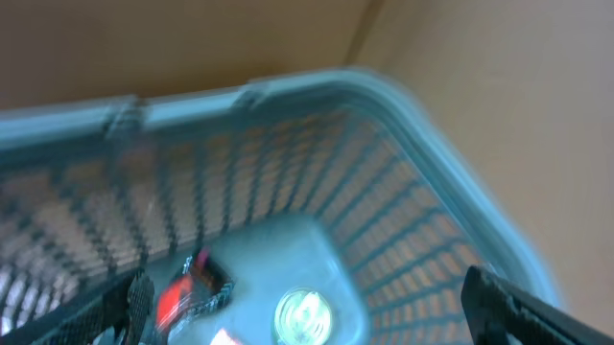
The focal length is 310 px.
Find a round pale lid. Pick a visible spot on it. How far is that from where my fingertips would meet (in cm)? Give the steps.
Where the fingertips would meet: pixel (304, 283), depth ≈ 9.5 cm
Round pale lid: pixel (304, 311), depth ≈ 43.1 cm
Forward = object depth − fingertip depth = 43.1 − 9.5 = 33.6 cm
Right of the fingertips ≈ -0.3 cm
Down from the fingertips ≈ 15.9 cm
Total distance = √(forward² + right² + down²) = √(33.6² + (-0.3)² + 15.9²) = 37.2 cm
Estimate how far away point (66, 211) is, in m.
0.263
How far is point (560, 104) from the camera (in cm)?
44.8
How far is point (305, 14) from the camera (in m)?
0.469
